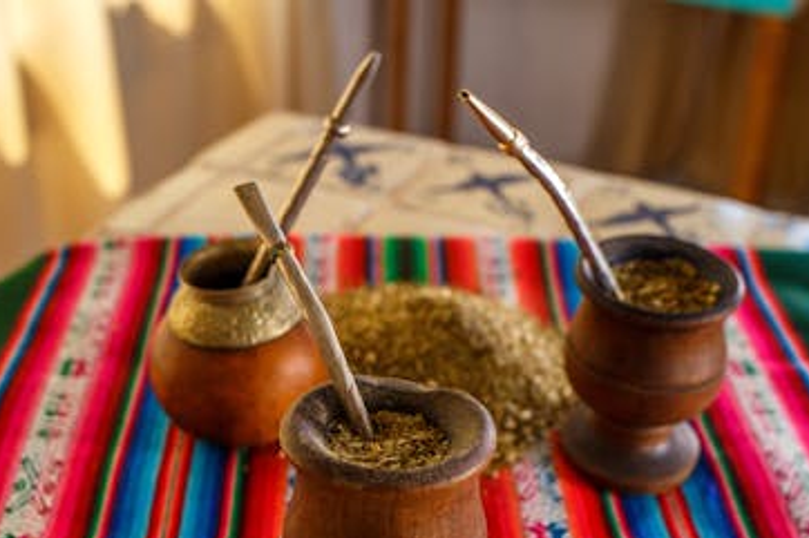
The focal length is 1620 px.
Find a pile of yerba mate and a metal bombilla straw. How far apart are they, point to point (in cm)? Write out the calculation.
Pile of yerba mate: at (461, 353), depth ≈ 72.1 cm
Metal bombilla straw: at (307, 306), depth ≈ 56.9 cm
Gap across the image ≈ 5.8 cm
Depth gap = 72.1 - 56.9 = 15.2 cm
Total distance = sqrt(gap across the image^2 + depth gap^2) = sqrt(5.8^2 + 15.2^2) = 16.3 cm
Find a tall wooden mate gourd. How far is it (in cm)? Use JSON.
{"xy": [644, 371], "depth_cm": 64.3}
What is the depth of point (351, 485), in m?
0.527
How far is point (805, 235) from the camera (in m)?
0.939
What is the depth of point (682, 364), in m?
0.641
